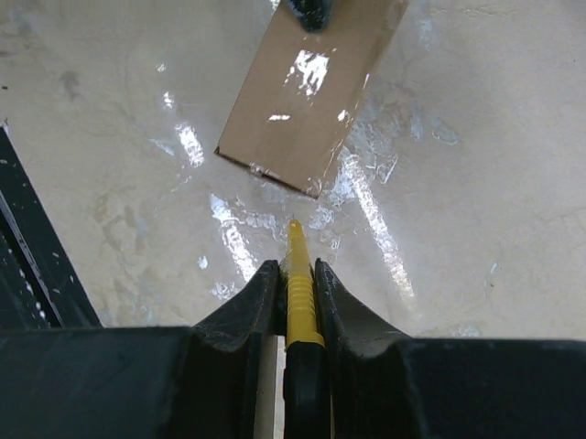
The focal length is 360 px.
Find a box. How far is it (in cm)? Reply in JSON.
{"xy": [311, 101], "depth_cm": 18.4}
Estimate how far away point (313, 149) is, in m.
0.187
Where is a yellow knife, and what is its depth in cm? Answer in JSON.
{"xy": [298, 293], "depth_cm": 11.2}
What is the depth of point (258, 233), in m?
0.297
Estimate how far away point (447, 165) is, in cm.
28.4
